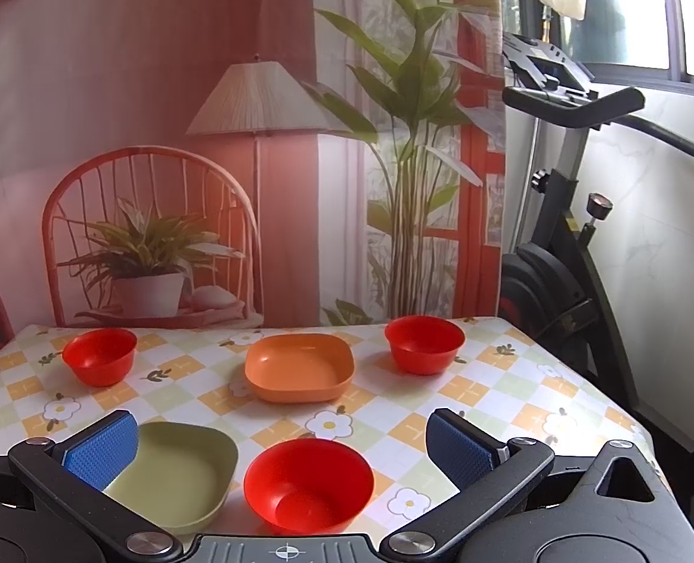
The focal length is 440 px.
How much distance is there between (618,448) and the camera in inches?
3.25

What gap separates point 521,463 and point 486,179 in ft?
2.841

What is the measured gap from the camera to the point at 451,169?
850 mm

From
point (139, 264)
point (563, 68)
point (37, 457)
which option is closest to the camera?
point (37, 457)

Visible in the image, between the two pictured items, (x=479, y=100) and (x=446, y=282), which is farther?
(x=446, y=282)

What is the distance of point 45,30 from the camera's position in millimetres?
539

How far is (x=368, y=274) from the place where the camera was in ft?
2.932

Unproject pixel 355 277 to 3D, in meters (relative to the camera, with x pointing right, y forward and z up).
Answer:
(0.016, 0.890, 0.008)

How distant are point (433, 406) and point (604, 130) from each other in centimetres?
92.9

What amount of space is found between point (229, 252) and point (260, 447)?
0.432m

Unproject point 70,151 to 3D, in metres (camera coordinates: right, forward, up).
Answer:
(-0.465, 0.638, 0.235)

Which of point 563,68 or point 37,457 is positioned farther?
point 563,68

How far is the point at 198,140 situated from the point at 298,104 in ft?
0.600

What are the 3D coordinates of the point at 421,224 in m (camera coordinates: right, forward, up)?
(0.149, 0.875, 0.113)

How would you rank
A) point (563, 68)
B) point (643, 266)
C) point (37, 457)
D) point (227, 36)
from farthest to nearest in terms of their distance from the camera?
point (643, 266) > point (563, 68) > point (227, 36) > point (37, 457)

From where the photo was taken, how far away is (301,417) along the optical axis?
536mm

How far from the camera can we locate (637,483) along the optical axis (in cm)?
7.2

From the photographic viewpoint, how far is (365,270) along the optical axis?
890 millimetres

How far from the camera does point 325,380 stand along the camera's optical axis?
609 millimetres

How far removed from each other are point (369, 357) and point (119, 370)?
0.370 meters

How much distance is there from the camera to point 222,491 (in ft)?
1.333

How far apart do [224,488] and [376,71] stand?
0.710m
